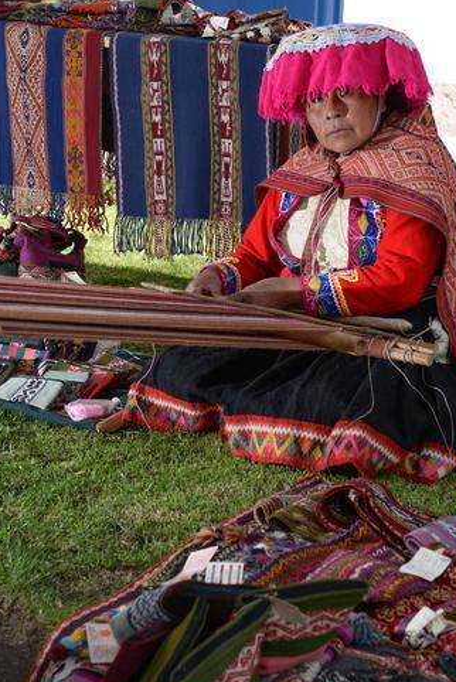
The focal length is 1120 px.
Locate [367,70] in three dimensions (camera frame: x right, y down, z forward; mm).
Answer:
(375, -730, 3004)

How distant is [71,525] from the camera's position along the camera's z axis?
2.78 meters

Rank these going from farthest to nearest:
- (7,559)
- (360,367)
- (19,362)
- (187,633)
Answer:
(19,362)
(360,367)
(7,559)
(187,633)

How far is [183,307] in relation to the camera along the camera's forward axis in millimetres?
2755

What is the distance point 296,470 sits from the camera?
10.3 ft

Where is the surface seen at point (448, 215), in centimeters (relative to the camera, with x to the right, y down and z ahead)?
(61, -35, 309)

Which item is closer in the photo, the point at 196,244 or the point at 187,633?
the point at 187,633

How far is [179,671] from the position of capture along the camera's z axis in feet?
5.90

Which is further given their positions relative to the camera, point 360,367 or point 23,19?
point 23,19

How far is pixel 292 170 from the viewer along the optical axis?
3428mm

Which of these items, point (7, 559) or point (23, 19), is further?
point (23, 19)

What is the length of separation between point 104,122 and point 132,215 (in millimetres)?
401

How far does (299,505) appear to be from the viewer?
2.63 m

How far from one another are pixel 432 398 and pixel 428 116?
2.70ft

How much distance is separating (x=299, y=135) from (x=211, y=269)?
1016 millimetres

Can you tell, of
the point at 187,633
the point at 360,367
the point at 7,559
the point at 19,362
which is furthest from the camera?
the point at 19,362

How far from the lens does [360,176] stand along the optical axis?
3.16m

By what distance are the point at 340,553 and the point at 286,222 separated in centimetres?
133

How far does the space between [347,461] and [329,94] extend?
1027mm

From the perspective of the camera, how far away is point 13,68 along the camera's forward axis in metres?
4.38

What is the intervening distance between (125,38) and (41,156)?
23.0 inches

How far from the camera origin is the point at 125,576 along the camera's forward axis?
8.36ft

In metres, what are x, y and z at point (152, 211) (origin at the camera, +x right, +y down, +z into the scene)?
(-0.30, -0.51, 4.41)
